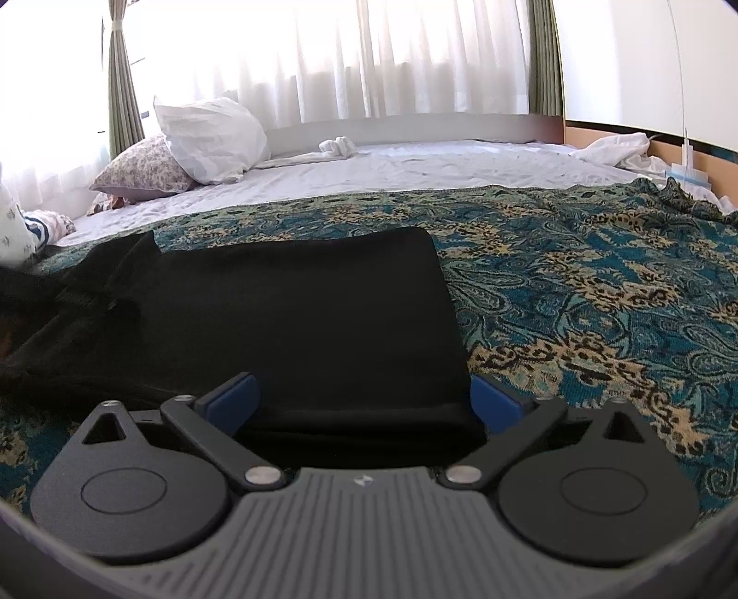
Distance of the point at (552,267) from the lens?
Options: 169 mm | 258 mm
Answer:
258 mm
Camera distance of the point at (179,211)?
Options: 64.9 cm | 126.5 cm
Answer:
64.9 cm
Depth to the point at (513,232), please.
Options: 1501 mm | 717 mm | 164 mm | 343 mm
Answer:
343 mm
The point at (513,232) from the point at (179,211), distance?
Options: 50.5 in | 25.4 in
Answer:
25.4 in
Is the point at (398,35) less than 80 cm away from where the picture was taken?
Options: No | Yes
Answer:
No
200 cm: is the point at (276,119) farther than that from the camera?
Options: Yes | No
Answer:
No
